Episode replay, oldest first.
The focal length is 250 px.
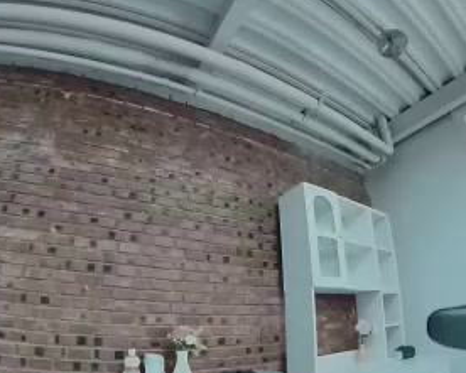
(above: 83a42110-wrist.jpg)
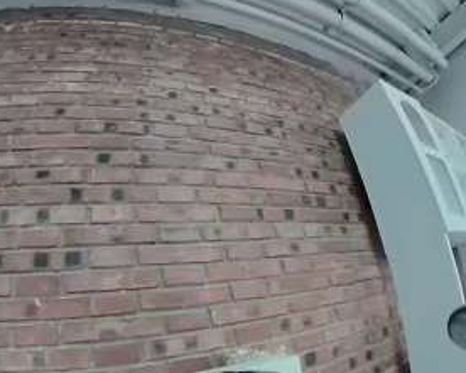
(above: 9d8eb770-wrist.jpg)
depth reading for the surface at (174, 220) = 0.7 metres
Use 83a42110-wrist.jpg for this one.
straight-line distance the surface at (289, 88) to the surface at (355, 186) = 1.3 metres
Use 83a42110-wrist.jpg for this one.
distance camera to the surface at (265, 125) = 2.0 metres
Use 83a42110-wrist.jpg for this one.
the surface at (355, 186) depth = 2.4 metres
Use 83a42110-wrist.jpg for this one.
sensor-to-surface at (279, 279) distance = 1.5 metres
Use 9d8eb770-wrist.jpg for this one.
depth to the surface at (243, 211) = 0.8 metres
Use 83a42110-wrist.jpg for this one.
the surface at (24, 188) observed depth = 1.1 metres
